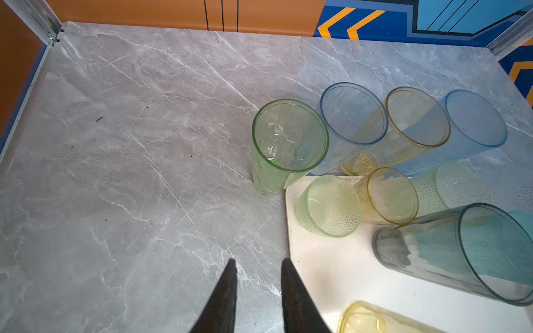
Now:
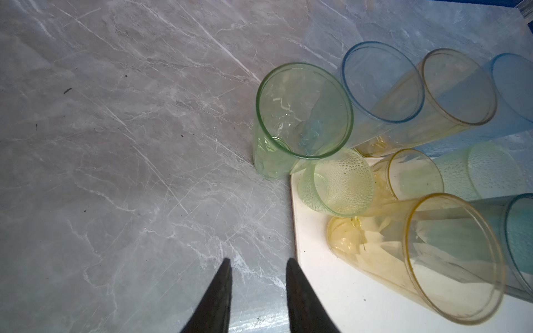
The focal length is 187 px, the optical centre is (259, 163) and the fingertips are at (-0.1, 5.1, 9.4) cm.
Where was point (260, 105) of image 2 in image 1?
[255, 132]
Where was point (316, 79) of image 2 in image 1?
[300, 111]
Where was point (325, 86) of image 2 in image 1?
[308, 116]
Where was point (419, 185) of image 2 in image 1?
[399, 200]
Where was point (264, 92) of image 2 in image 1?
[259, 122]
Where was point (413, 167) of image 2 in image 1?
[391, 184]
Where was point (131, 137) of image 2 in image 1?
[148, 157]
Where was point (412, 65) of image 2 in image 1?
[378, 100]
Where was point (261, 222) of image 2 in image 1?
[258, 233]
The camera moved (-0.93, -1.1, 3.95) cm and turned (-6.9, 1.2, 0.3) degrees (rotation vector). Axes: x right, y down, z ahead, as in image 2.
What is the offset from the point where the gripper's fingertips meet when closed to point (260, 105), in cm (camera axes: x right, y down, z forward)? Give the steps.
Same point in image 1: (255, 132)
Lens distortion: small
Corrected for the turn = (255, 132) rotated by (6.9, -1.2, -0.3) degrees = (251, 108)
Shift in x = 251 − 260 = -9 px, too small to triangulate
Depth ≈ 15.1 cm
Right of the camera ≈ 0.0 cm
Down from the camera ≈ -4.4 cm
Offset = (right, down, depth) − fingertips = (0.0, -4.4, 15.1) − (-0.1, 5.1, 9.4) = (0.1, -9.5, 5.7) cm
Is that point where the fingertips would close? no
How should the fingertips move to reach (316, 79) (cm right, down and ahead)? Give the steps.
Same point in image 1: (300, 111)
Lens distortion: small
Corrected for the turn = (300, 111) rotated by (6.9, -1.2, -0.3) degrees = (297, 86)
Shift in x = 297 − 316 = -19 px
Pixels from centre = 297 − 259 = 38 px
Depth = (focal length × move right − pixels from centre × move ahead) ÷ shift = (187 × (-0.93) − 38 × 3.95) ÷ (-19) = (-173.91 − 150.1) ÷ (-19) = -324.01 ÷ (-19) = 17.1 cm
Right of the camera ≈ 5.1 cm
Down from the camera ≈ -7.2 cm
Offset = (right, down, depth) − fingertips = (5.1, -7.2, 17.1) − (-0.1, 5.1, 9.4) = (5.2, -12.3, 7.7) cm
Is that point where the fingertips would close? no
